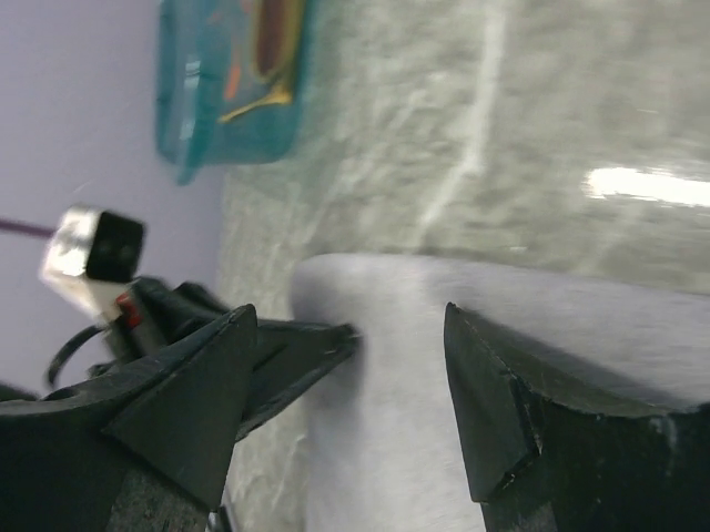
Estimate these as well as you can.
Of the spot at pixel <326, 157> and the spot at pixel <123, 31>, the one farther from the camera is the spot at pixel <123, 31>.
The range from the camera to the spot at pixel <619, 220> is 12 centimeters.
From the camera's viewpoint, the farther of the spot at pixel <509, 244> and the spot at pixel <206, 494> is the spot at pixel <509, 244>.
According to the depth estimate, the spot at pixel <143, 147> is 57 centimeters from the camera.
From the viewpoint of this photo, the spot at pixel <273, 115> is 33 centimeters away.
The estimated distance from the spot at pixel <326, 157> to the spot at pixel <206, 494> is 23 centimeters.
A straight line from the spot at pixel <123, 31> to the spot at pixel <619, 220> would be 61 centimeters long.
